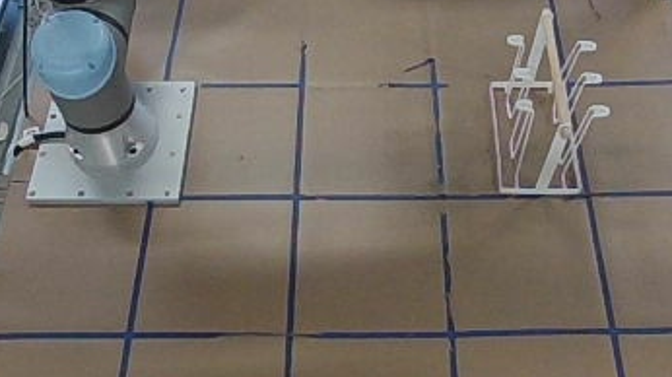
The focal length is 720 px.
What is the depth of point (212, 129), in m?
1.25
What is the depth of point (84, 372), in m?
1.03
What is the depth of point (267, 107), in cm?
127.4
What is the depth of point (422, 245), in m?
1.13
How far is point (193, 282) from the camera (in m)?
1.11
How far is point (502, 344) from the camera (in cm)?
104.9
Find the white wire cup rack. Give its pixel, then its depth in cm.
(538, 135), 123.0 cm
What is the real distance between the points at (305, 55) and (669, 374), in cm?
82.3
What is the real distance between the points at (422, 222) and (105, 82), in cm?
52.6
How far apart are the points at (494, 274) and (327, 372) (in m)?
0.30
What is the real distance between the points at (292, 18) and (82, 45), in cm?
46.4
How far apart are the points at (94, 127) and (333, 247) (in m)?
0.42
